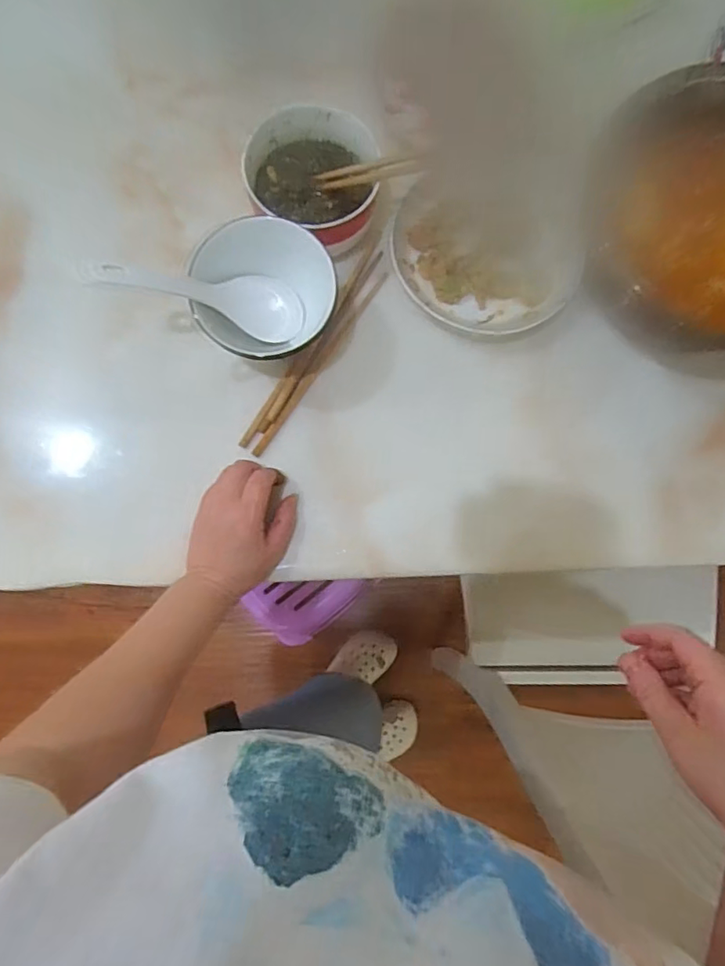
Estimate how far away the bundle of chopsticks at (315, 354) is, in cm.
55.4
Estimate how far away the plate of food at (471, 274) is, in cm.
57.4
